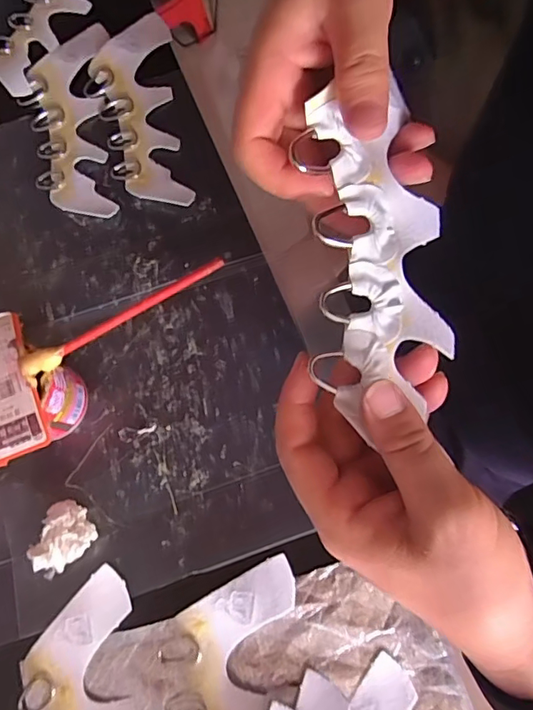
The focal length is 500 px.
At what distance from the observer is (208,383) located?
15.97 inches

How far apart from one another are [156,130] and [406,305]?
0.353 m

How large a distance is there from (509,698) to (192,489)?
251 millimetres

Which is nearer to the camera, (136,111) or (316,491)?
(316,491)

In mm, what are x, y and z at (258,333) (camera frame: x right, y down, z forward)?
(-6, -18, 416)

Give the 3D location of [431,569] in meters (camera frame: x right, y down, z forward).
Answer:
(0.058, 0.075, 0.174)

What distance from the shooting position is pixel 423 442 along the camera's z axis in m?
0.181

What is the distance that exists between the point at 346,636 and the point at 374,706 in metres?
0.047

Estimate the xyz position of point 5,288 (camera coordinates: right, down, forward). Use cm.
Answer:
(-22.4, -5.7, 42.5)

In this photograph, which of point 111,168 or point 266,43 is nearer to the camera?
point 266,43

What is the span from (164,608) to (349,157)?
1.065ft

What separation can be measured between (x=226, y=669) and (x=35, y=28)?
60.6 centimetres

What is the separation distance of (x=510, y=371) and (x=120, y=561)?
0.314m

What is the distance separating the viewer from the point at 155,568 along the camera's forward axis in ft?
1.198

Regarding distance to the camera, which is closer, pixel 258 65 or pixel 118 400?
pixel 258 65

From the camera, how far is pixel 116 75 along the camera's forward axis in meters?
0.477

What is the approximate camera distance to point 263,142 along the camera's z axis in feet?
0.668

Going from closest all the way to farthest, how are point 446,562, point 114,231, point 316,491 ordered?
point 446,562, point 316,491, point 114,231

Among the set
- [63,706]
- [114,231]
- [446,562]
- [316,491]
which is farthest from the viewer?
[114,231]

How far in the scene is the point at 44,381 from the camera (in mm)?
339

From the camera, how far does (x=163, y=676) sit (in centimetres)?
35.5

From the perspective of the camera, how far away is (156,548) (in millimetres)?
373

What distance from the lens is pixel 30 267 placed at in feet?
1.422
